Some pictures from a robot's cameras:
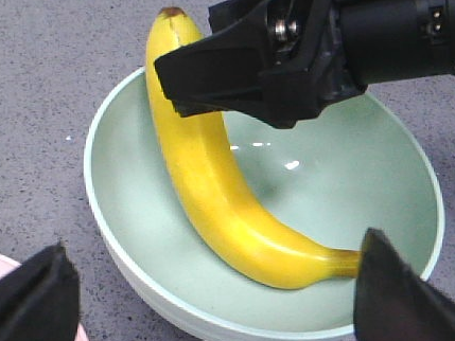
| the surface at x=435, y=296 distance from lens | 8.7 centimetres |
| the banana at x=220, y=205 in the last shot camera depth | 29.4 centimetres |
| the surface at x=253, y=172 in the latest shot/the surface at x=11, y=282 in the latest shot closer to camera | The surface at x=11, y=282 in the latest shot |
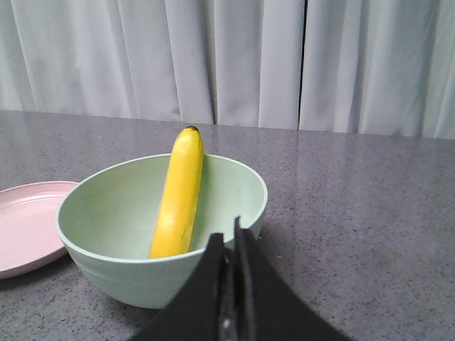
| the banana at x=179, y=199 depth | 37.6 centimetres |
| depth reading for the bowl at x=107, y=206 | 39.6 centimetres |
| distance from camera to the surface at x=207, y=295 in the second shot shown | 7.7 centimetres |
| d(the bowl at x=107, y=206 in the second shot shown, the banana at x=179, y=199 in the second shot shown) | 8.6 centimetres |
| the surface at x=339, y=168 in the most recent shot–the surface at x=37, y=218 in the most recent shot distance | 47.0 centimetres |
